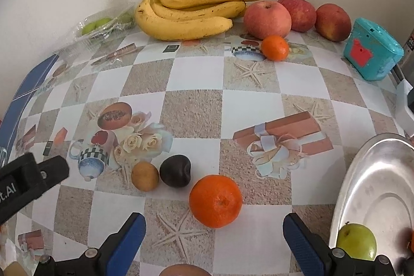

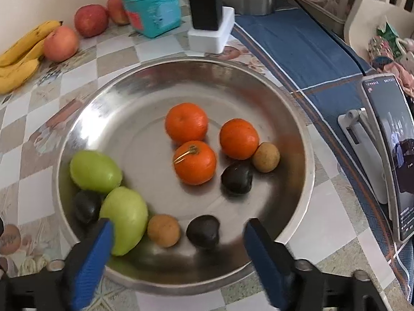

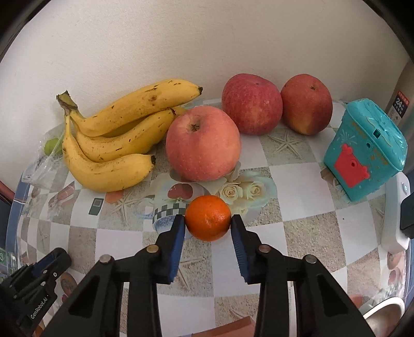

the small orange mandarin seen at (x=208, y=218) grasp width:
4 centimeters
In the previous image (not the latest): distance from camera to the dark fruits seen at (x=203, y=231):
16 centimeters
